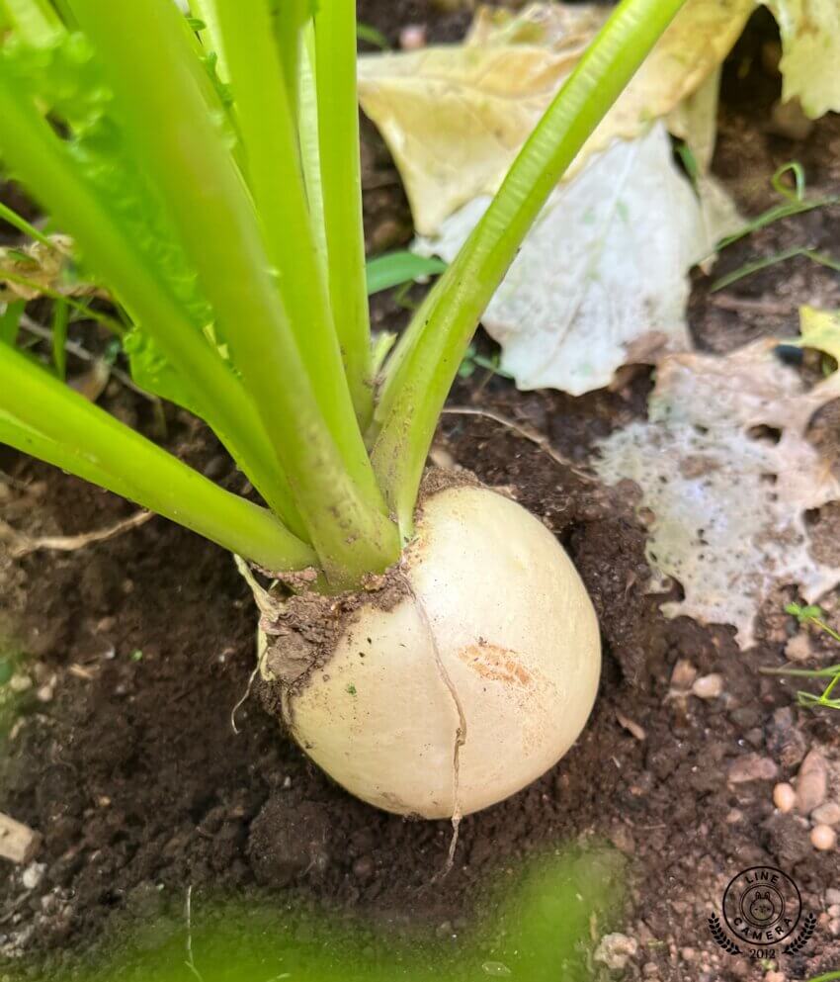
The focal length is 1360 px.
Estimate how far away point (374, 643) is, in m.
0.324
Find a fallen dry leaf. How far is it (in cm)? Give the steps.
Location: (601, 266)
Endpoints: (503, 361), (708, 180)
Apparent span = √((708 − 503)² + (361 − 180)²) = 273 px
True span ≈ 8.9 cm
Depth = focal length × true span ÷ apparent span = 1360 × 8.9 ÷ 273 = 44.3 cm
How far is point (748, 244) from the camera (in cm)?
46.1
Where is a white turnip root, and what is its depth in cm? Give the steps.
Location: (456, 666)
Endpoints: (355, 793), (553, 538)
Apparent span = √((553 − 355)² + (793 − 538)²) = 323 px
True span ≈ 7.9 cm
Depth = focal length × true span ÷ apparent span = 1360 × 7.9 ÷ 323 = 33.3 cm
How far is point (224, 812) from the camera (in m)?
0.361
